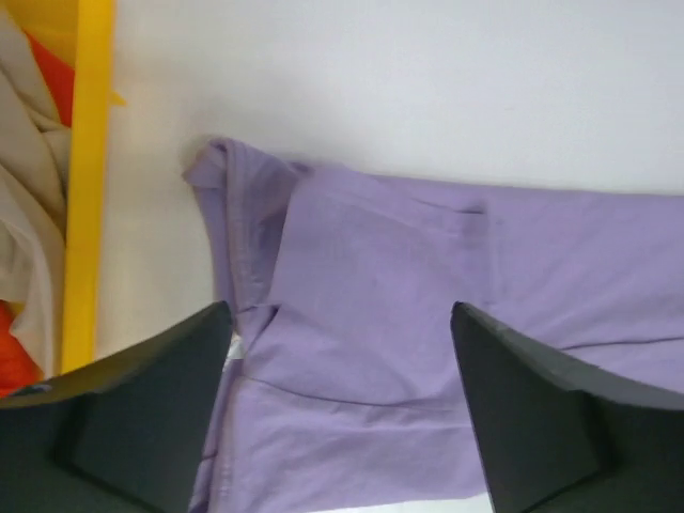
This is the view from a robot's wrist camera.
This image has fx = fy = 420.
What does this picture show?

A gripper's two dark fingers are over a rumpled purple cloth on a white surface, with a yellow-edged container of fabric at the left.

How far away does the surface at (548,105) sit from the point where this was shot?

roughly 287 mm

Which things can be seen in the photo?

Purple cloth, yellow-edged container, beige and red-orange fabric, dark gripper fingers, white surface

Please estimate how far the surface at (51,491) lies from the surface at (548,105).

roughly 324 mm

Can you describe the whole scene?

A purple piece of fabric lies partly folded and creased on a plain white surface. Two dark gripper fingers reach in from the lower left and lower right. Along the left edge is a container with a yellow rim, holding beige and red-orange fabric.

